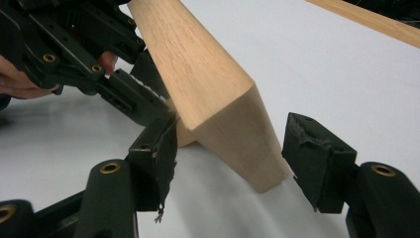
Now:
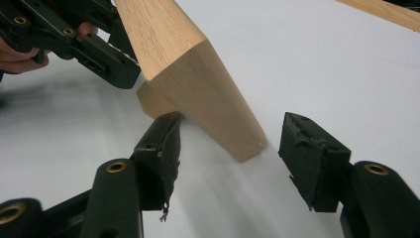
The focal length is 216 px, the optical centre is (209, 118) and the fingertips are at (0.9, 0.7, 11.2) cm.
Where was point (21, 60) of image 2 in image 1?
[34, 88]
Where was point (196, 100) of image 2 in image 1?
[233, 144]
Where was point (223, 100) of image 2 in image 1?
[259, 141]
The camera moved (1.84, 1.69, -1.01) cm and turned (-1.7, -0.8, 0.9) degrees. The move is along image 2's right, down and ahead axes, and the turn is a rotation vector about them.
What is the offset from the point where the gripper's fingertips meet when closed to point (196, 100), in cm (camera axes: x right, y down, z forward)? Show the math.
In image 1: (233, 144)
Lens distortion: small
With the camera's turn undone = (233, 144) rotated by (1.7, 0.8, -0.9) degrees = (236, 137)
Parallax in x = 236 - 196 = 40 px
Pixels from centre = 236 - 209 = 27 px
Depth = (focal length * move right - pixels from centre * move ahead) / parallax = (216 * 1.84 - 27 * (-1.01)) / 40 = (397.44 - (-27.27)) / 40 = 424.71 / 40 = 10.6 cm
Right of the camera = (x - centre x) * depth / focal length = (196 - 209) * 10.6 / 216 = -0.6 cm
Down from the camera = (y - centre y) * depth / focal length = (100 - 118) * 10.6 / 216 = -0.9 cm
From the fingertips = (right, down, depth) - fingertips = (-0.6, -0.9, 10.6) - (0.9, 0.7, 11.2) = (-1.5, -1.6, -0.6) cm
If I closed now, would that point be between the fingertips? maybe
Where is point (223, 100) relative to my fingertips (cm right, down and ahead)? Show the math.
In image 1: (259, 141)
Lens distortion: small
With the camera's turn undone = (259, 141) rotated by (1.7, 0.8, -0.9) degrees = (262, 134)
Parallax in x = 262 - 223 = 39 px
Pixels from centre = 262 - 209 = 53 px
Depth = (focal length * move right - pixels from centre * move ahead) / parallax = (216 * 1.84 - 53 * (-1.01)) / 39 = (397.44 - (-53.53)) / 39 = 450.97 / 39 = 11.6 cm
Right of the camera = (x - centre x) * depth / focal length = (223 - 209) * 11.6 / 216 = 0.8 cm
Down from the camera = (y - centre y) * depth / focal length = (100 - 118) * 11.6 / 216 = -1.0 cm
From the fingertips = (right, down, depth) - fingertips = (0.8, -1.0, 11.6) - (0.9, 0.7, 11.2) = (-0.1, -1.7, 0.4) cm
If I closed now, would that point be between the fingertips? maybe
